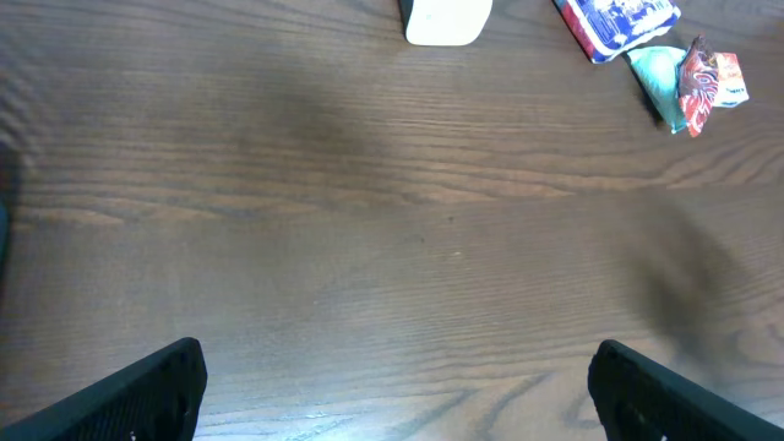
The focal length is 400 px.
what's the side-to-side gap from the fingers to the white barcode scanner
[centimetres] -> Roughly 5.2 centimeters to the right for the white barcode scanner.
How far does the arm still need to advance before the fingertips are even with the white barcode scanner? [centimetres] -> Close to 40.1 centimeters.
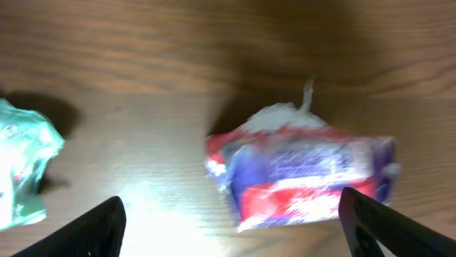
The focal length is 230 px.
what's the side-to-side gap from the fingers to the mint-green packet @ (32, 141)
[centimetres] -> Roughly 17.2 centimeters to the left for the mint-green packet.
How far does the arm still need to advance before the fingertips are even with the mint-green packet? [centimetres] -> Close to 10.6 centimeters.
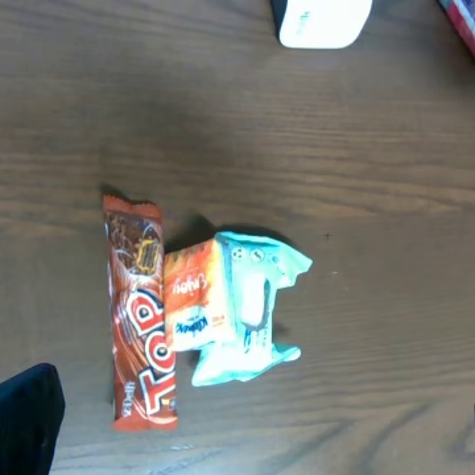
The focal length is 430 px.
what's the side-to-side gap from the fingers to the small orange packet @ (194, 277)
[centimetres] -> Roughly 5.3 centimeters to the left for the small orange packet @ (194, 277).
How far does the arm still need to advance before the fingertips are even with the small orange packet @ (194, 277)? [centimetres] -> Close to 19.7 centimeters.
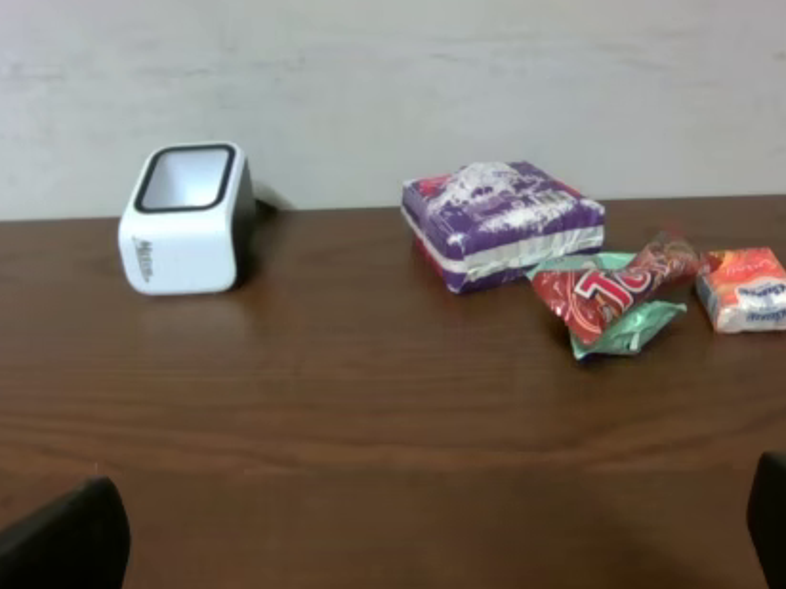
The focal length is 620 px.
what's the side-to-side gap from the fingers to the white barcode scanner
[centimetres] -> Roughly 18.0 centimeters to the left for the white barcode scanner.
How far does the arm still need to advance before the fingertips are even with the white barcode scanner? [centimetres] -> Close to 38.8 centimeters.
